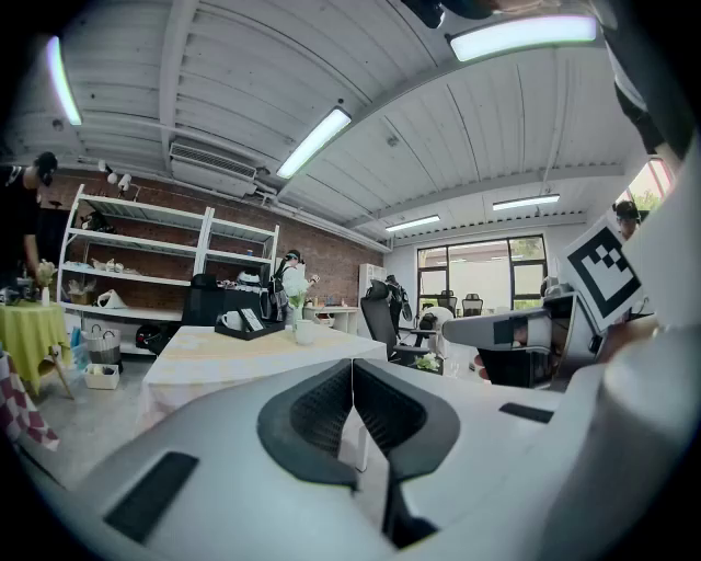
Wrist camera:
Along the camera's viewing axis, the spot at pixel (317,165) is 216.1 cm out.
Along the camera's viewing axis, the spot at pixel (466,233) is 370.9 cm out.
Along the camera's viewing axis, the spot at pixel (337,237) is 407.8 cm out.
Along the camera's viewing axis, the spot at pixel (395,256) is 514.5 cm out.
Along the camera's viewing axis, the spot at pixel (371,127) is 148.3 cm out.
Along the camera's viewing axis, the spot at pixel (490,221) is 328.0 cm out.
